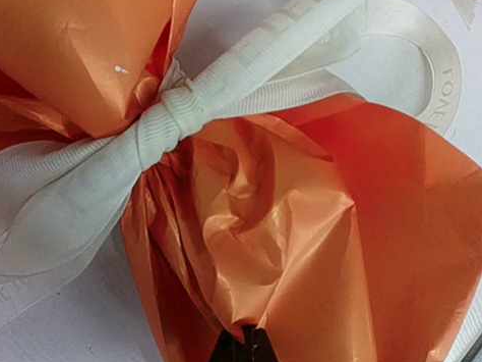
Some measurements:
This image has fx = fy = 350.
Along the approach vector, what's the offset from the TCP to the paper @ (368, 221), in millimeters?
about 26 mm

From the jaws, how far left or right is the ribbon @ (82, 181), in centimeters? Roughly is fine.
4 cm to the left

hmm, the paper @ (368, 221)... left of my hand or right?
right

